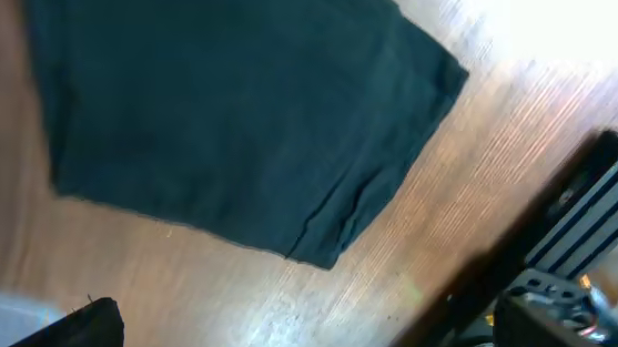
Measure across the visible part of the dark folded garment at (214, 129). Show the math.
Real size ≈ 22.9 cm
Edges: (46, 129), (435, 129)
Size in pixels = 435 - 46 = 389 px
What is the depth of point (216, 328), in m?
0.301
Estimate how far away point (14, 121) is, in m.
0.204
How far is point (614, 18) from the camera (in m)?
0.200
